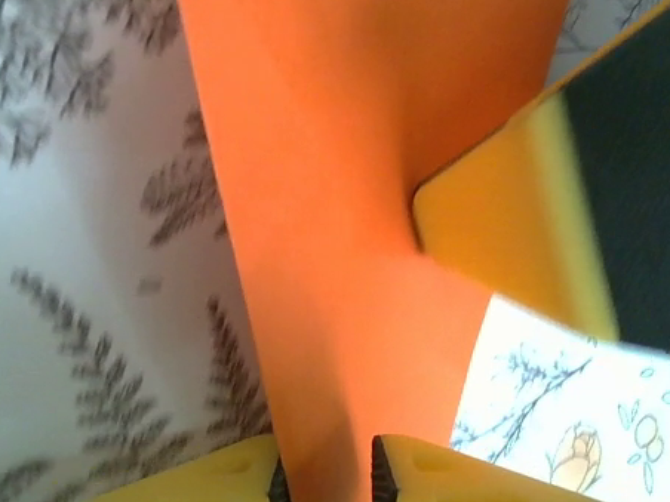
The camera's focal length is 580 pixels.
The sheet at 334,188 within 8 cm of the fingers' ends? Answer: yes
